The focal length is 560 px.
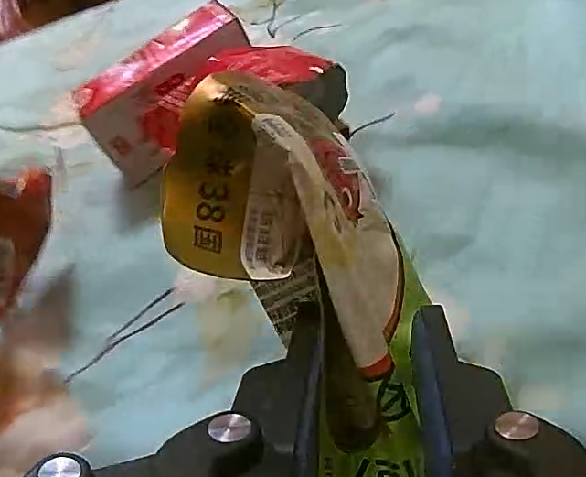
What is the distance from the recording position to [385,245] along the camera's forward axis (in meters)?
0.113

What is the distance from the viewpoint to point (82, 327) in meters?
0.208

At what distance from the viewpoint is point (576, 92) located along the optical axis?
0.575 ft

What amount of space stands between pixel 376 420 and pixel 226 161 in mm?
57

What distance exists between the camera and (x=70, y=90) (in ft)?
1.063

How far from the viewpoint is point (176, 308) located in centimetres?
19.3

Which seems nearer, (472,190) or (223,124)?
(223,124)

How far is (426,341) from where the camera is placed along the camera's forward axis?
0.100 m

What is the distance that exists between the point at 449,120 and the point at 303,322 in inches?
4.50

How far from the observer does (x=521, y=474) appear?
0.227 ft

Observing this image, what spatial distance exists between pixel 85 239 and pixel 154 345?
0.075m

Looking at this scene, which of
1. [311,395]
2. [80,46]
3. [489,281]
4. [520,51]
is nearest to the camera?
[311,395]

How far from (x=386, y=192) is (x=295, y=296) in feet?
0.270

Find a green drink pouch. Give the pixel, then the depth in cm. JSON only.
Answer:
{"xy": [354, 426], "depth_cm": 10.5}

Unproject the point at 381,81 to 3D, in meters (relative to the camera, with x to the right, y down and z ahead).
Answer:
(0.035, -0.062, 0.219)

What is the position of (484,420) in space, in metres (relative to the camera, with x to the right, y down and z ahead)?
(0.028, 0.028, 0.080)

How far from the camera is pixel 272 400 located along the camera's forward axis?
91 mm

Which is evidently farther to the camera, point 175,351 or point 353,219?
point 175,351
